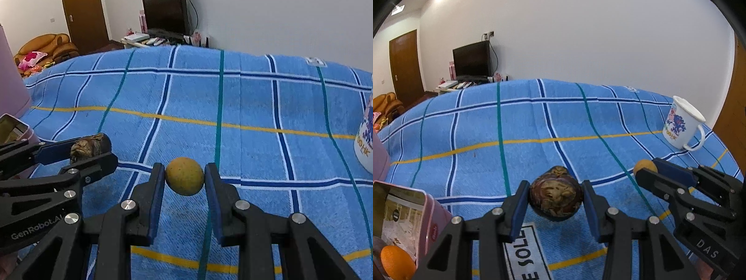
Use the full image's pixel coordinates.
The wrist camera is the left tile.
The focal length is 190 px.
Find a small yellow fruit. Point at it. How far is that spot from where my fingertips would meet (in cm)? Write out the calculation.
Where the fingertips would meet: at (184, 172), depth ≈ 12.9 cm
Small yellow fruit: at (184, 176), depth ≈ 11.4 cm
Forward = object depth - fingertip depth = 11.4 - 12.9 = -1.5 cm
Right of the fingertips ≈ 0.0 cm
Down from the fingertips ≈ -0.2 cm
Total distance = sqrt(forward^2 + right^2 + down^2) = sqrt((-1.5)^2 + 0.0^2 + (-0.2)^2) = 1.5 cm
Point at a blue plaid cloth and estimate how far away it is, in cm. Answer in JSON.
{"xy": [243, 105], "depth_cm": 23.9}
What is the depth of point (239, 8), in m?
1.169
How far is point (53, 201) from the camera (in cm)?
7.4
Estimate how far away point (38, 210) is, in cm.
6.4
